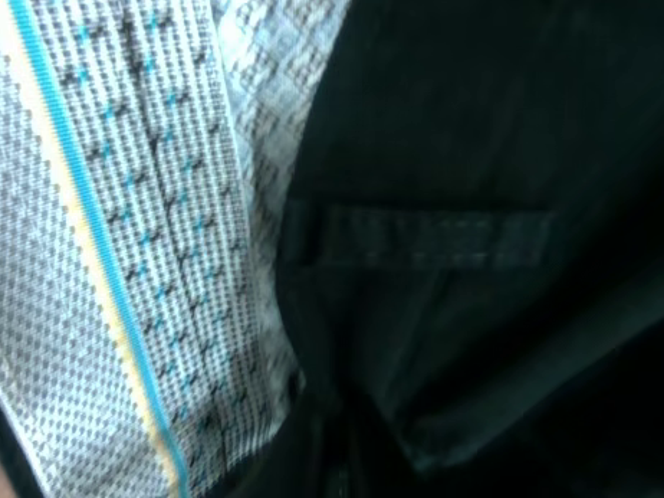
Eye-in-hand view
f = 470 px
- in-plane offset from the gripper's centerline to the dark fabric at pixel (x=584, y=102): 61 mm to the right and 52 mm up
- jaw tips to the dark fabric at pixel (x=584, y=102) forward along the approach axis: 47 mm
